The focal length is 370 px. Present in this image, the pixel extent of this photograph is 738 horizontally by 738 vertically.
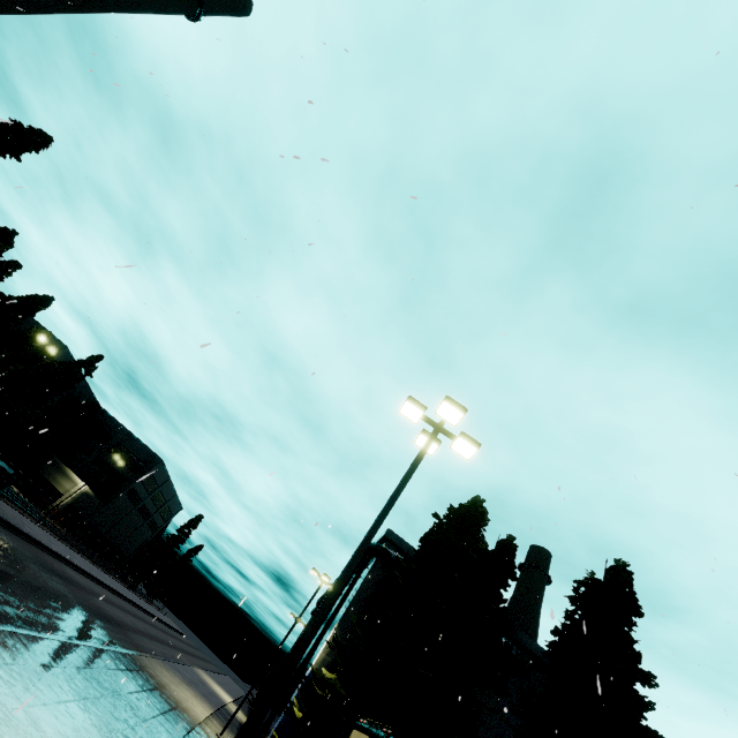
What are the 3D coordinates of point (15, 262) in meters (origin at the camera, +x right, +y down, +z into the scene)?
(-50.64, -15.28, 52.88)

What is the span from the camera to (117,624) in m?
26.0

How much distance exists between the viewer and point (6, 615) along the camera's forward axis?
11.6 metres

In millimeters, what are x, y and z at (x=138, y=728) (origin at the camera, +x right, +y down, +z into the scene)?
(-7208, 11255, 11562)

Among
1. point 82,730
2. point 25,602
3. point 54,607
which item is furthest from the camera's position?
point 54,607

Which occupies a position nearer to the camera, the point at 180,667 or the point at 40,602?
the point at 40,602

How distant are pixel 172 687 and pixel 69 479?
42402 mm

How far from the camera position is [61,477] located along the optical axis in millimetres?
50688

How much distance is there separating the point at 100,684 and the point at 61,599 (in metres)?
10.2

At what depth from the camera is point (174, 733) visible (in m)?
14.1

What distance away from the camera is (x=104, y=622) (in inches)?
909

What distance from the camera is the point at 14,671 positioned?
8.28 meters

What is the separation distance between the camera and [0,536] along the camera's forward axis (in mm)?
19812

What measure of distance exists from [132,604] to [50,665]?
45.0 meters

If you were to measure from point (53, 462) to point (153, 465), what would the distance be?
530 inches

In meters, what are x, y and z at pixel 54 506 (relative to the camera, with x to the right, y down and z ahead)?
(-40.05, 17.56, 47.03)

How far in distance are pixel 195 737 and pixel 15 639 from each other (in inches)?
480

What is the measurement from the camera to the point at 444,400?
980 cm

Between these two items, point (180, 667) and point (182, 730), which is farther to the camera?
point (180, 667)

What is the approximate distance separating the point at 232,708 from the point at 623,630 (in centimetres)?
4270

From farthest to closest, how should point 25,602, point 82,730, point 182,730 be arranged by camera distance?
point 182,730 → point 25,602 → point 82,730

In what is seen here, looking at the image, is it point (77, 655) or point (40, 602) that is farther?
point (40, 602)

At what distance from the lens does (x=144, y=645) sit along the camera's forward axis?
28031 mm
